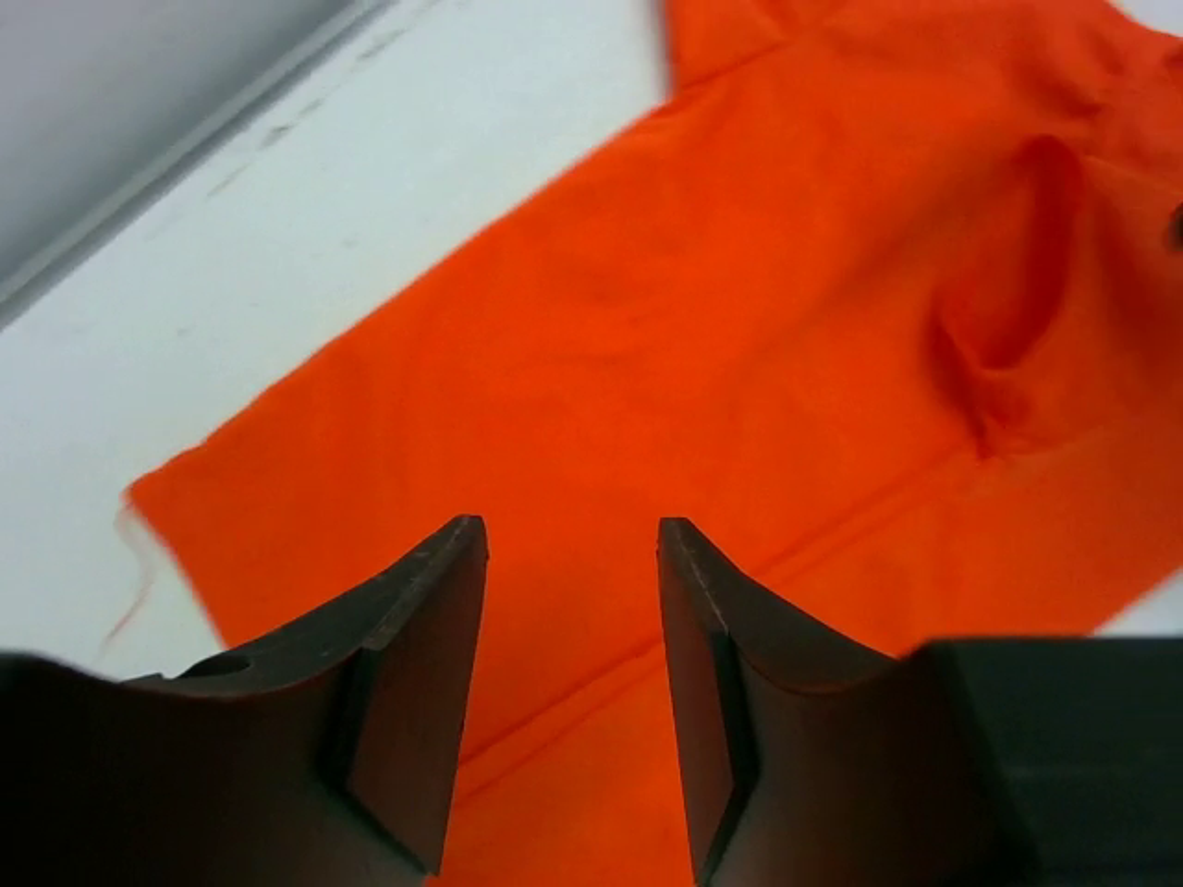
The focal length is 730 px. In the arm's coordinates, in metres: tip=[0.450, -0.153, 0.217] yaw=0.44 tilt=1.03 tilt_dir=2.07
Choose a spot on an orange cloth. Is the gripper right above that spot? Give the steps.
Orange cloth: at (775, 335)
Spot straight below the gripper: (629, 548)
Gap right in the image ≈ 0.074 m
Gap up in the image ≈ 0.105 m
Image right, in the arm's axes = (cos(yaw), sin(yaw)) = (cos(0.44), sin(0.44)) = (0.905, 0.426)
Image up, in the arm's axes = (-sin(yaw), cos(yaw)) = (-0.426, 0.905)
Move = gap right × image right + gap up × image up = 0.074 × (0.905, 0.426) + 0.105 × (-0.426, 0.905) = (0.022, 0.127) m
Goal = tip + move = (0.450, -0.153) + (0.022, 0.127) = (0.472, -0.026) m
Length of the move = √(0.022² + 0.127²) = 0.129 m
Lined up (within 0.02 m)? 0.129 ≥ 0.02, so no
